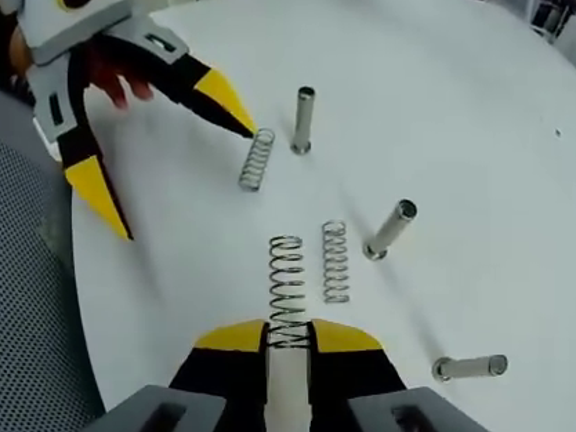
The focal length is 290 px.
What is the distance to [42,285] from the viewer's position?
16.1 cm

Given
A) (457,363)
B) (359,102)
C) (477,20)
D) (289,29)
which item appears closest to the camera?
(457,363)

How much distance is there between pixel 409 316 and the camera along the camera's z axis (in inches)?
6.76

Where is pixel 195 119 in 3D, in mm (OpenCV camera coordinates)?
(-85, -88, 248)

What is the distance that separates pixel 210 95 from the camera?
160mm

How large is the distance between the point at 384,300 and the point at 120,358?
174 mm

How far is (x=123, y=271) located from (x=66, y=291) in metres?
0.072

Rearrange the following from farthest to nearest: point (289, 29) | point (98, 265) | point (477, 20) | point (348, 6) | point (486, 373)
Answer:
point (477, 20) > point (348, 6) > point (289, 29) > point (98, 265) > point (486, 373)

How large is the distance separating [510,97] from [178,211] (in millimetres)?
459

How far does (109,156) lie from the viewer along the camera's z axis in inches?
8.82

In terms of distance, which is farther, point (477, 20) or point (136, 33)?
point (477, 20)

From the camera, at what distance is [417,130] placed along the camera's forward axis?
0.255 metres

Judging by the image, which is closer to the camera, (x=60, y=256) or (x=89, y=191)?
(x=89, y=191)

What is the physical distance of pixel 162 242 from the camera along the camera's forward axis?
0.621ft

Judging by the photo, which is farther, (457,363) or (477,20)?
(477,20)

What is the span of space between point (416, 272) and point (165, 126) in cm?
24.2

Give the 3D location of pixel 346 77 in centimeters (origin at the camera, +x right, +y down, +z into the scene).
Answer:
(6.5, -15.0, 29.0)

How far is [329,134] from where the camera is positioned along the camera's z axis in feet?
0.803

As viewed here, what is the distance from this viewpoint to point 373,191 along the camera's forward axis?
0.714 ft

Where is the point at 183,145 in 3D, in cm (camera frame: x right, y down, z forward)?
(-8.9, -5.9, 23.2)

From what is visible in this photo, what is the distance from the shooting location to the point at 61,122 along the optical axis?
123mm

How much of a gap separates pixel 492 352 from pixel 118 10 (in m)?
0.345

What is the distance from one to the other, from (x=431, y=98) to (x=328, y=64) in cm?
12.6
